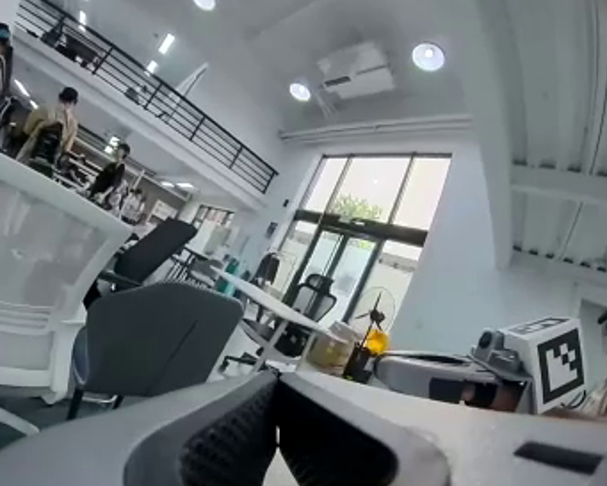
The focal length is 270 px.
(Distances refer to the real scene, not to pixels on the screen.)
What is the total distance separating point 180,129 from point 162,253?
4.94m

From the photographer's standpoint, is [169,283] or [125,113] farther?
[125,113]

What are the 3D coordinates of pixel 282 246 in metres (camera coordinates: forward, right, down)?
(6.255, -0.495, 0.083)

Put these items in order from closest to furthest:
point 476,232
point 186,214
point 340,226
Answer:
point 476,232 < point 340,226 < point 186,214

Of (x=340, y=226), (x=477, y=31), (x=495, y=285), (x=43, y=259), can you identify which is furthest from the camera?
(x=340, y=226)

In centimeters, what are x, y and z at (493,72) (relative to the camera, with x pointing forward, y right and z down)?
(113.1, 101.4, -87.8)

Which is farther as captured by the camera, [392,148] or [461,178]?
[392,148]

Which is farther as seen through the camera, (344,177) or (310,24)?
(344,177)

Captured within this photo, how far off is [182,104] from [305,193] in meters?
3.39

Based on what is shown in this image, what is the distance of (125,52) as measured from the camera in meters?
3.82

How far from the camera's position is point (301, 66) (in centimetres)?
497.2

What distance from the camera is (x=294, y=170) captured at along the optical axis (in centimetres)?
667.8

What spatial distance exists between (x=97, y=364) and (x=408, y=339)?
3.92 meters

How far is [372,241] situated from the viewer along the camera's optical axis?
4.97 meters

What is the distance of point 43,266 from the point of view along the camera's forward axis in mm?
409

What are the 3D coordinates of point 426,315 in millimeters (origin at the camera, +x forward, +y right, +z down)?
(3680, 1772, 1038)

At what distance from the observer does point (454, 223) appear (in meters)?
3.92

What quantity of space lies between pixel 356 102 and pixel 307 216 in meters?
2.76

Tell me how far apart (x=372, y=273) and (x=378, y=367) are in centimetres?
470.4

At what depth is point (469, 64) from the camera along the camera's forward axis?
1156 millimetres

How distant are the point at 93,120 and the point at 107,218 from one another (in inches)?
214.83

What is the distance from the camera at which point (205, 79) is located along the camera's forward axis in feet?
16.26

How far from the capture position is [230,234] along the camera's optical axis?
21.201ft
